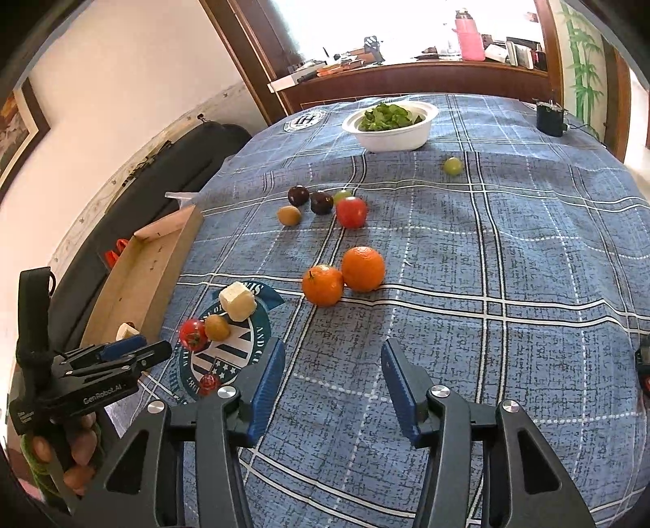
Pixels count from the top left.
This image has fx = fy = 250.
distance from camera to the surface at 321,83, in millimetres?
Close to 794 millimetres.
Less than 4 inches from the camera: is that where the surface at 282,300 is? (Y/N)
N
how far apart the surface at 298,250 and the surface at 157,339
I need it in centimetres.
They're about 22.1 centimetres apart.
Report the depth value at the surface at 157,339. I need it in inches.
I'd say 10.3 inches.
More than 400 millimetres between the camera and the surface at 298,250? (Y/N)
N
